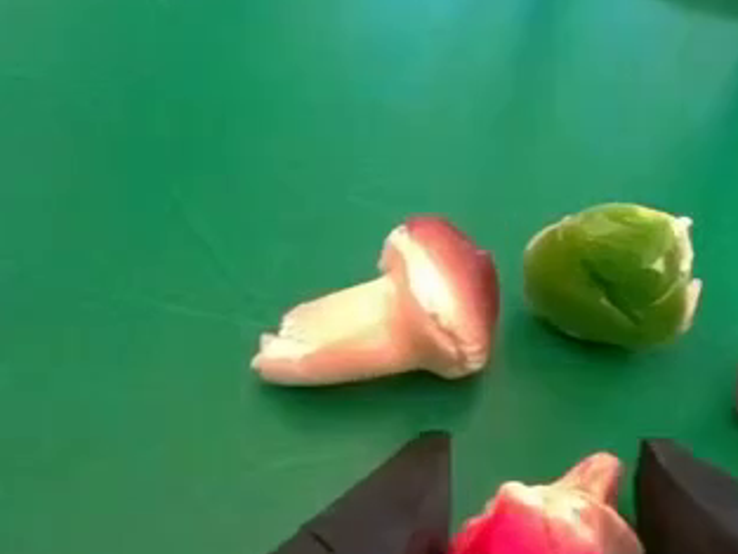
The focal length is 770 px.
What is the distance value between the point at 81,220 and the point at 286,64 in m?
0.069

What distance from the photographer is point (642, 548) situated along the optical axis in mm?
93

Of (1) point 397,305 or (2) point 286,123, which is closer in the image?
(1) point 397,305

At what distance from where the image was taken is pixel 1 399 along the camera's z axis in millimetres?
114

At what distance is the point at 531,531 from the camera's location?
0.254 feet

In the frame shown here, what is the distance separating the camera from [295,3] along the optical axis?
0.694ft

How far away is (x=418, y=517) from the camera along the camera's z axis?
7.8 centimetres

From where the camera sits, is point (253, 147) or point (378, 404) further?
point (253, 147)

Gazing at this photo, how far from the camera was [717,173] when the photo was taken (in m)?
0.178

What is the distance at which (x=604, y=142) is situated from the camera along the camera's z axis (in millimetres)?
181

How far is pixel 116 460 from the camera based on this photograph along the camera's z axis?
10.9 centimetres

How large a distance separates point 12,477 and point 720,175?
15.9 cm

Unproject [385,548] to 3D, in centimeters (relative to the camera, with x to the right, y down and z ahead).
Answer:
(0.2, 2.5, 7.0)

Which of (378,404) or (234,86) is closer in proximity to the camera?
(378,404)

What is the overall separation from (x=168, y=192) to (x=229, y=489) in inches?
2.56

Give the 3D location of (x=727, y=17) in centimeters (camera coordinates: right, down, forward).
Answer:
(12.0, -8.7, 24.9)

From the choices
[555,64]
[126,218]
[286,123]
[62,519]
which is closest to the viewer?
[62,519]

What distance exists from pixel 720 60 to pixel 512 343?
14.6 centimetres

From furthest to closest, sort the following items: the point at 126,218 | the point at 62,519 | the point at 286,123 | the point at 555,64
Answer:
1. the point at 555,64
2. the point at 286,123
3. the point at 126,218
4. the point at 62,519

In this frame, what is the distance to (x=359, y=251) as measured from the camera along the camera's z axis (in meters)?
0.144

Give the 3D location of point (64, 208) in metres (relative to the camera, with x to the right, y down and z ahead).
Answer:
(-0.053, -0.012, 0.144)

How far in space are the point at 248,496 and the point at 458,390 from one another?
1.46 inches

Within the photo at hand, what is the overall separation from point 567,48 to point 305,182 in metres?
0.101
